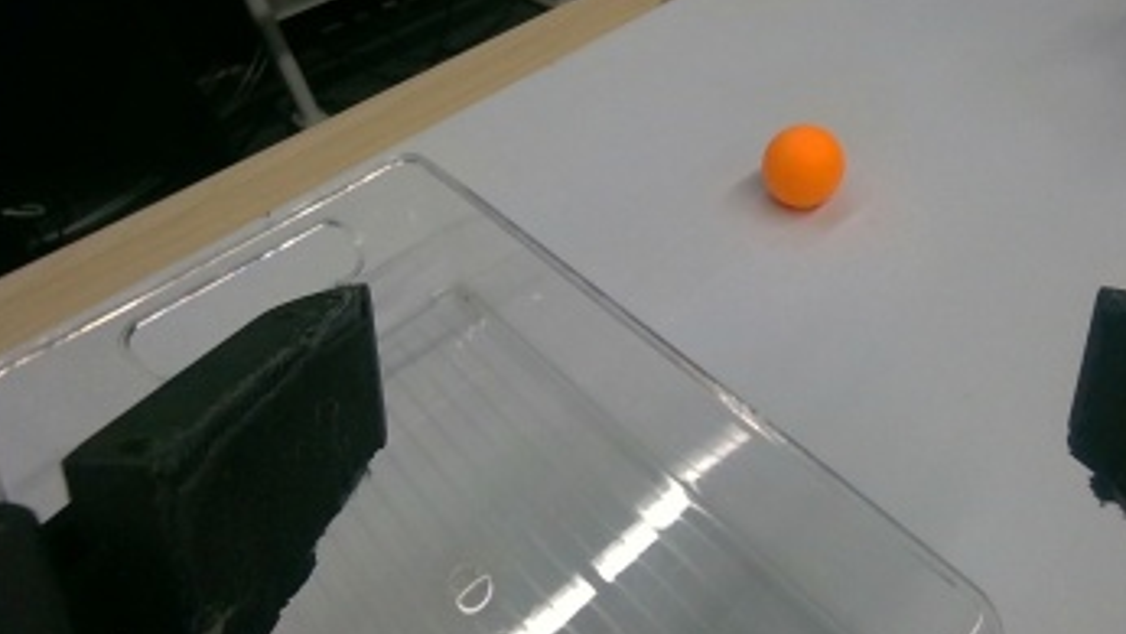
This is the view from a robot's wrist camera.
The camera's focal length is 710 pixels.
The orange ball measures 4 centimetres across.
